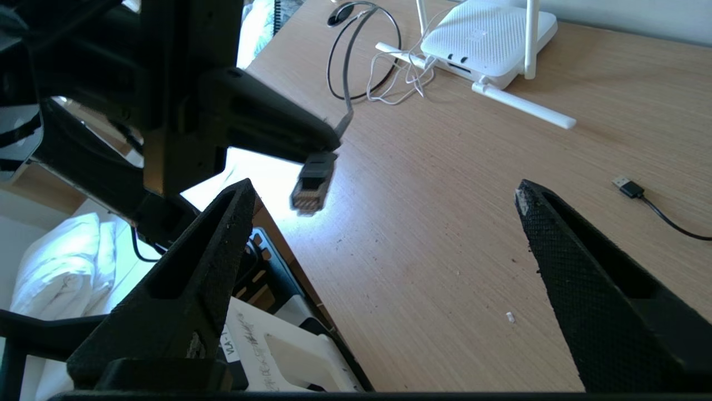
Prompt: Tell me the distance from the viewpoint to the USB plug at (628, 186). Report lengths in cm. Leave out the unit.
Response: 38.5

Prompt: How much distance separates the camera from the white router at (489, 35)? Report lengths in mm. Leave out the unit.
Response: 563

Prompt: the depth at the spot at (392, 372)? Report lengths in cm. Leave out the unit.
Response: 43.8

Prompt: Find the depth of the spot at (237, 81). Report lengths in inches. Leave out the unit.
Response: 6.8

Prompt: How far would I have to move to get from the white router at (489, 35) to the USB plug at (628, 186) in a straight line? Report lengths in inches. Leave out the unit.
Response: 12.3

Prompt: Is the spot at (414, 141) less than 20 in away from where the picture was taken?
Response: No.

